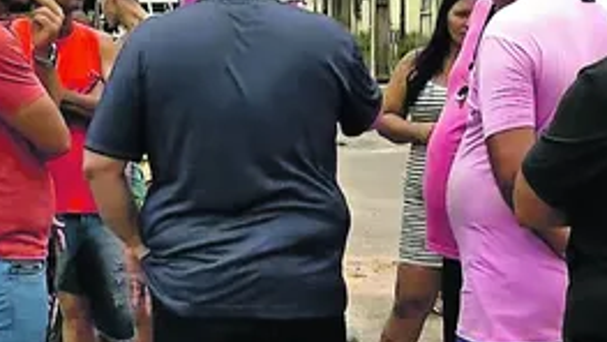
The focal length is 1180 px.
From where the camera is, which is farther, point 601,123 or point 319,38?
point 319,38

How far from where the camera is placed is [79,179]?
12.1 ft

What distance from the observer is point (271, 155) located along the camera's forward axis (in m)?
2.27

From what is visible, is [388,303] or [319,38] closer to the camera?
[319,38]

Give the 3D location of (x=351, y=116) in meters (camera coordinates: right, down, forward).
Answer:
(0.10, -0.11, 2.41)

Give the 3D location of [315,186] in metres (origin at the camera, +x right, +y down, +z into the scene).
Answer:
(0.02, 0.03, 2.34)

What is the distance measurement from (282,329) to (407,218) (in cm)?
164

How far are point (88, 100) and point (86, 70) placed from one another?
231mm

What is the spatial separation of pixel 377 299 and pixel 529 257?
361 centimetres

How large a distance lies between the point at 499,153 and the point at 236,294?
1.86 feet

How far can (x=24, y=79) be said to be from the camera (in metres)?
2.60

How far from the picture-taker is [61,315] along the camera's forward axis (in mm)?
3978

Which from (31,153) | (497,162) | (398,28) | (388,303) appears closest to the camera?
(497,162)

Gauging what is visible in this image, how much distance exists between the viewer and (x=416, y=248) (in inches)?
151

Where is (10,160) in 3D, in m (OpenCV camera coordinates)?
(-0.68, -0.02, 2.71)

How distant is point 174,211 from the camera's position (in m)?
2.31

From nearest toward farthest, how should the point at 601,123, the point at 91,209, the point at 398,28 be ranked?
the point at 601,123
the point at 91,209
the point at 398,28

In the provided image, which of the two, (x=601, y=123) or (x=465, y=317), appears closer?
(x=601, y=123)

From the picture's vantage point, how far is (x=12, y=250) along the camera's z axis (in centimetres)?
271

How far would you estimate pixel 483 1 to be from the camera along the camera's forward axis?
8.83ft

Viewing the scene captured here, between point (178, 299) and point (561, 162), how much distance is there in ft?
2.87

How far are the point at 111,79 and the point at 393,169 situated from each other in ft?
25.8

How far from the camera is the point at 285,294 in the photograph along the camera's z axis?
2.29m
